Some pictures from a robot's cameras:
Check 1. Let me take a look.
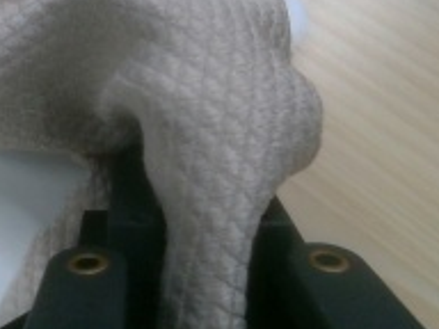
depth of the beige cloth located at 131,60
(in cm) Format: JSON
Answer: {"answer_cm": 7.9}
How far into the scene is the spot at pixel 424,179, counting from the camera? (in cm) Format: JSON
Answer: {"answer_cm": 16.5}
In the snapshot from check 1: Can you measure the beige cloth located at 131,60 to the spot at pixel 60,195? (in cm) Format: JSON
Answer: {"answer_cm": 3.1}
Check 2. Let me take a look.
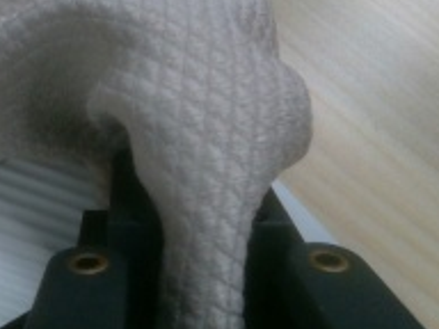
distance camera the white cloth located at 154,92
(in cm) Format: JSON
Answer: {"answer_cm": 7.6}
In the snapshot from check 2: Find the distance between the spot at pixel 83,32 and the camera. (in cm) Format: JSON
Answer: {"answer_cm": 7.9}
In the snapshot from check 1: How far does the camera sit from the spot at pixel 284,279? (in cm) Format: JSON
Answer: {"answer_cm": 7.2}
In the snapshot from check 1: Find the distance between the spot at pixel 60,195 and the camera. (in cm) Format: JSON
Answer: {"answer_cm": 9.3}
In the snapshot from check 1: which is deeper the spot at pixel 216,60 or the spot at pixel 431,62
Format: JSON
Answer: {"answer": "spot at pixel 431,62"}
